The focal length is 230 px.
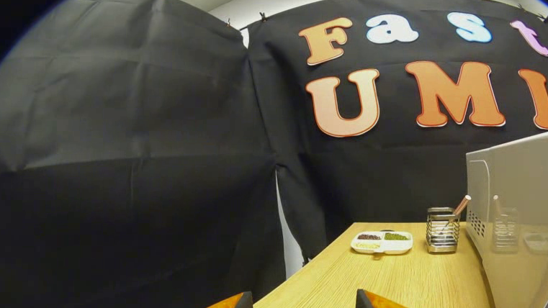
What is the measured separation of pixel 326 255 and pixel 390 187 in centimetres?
48.4

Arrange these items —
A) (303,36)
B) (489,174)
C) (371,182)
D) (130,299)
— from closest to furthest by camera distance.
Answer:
(489,174), (130,299), (371,182), (303,36)

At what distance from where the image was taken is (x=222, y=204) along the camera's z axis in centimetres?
74.8

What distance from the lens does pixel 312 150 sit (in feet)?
3.388

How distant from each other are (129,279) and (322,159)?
888 millimetres

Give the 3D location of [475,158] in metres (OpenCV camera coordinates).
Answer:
(0.447, -0.017, 0.375)

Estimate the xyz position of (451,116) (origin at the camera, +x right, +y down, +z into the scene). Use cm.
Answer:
(65.3, -20.2, 68.0)

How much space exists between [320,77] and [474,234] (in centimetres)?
90.0

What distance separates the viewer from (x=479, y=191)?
34.2cm

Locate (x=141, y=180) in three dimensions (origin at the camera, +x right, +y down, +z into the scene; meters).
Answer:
(-0.344, 0.059, 0.525)

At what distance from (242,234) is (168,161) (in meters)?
0.417

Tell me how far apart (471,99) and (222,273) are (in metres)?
1.197

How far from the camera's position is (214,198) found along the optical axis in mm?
722

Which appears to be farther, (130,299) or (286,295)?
(130,299)

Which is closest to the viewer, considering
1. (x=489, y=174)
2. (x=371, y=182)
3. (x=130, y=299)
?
(x=489, y=174)

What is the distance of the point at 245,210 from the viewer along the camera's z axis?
843 millimetres

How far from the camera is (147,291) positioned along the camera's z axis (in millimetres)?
451

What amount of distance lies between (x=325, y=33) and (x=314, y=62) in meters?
0.201

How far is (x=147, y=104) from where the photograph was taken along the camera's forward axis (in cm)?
60.6

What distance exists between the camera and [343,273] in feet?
1.265

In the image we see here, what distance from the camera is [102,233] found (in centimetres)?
40.5

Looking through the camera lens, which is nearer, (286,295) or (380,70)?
(286,295)
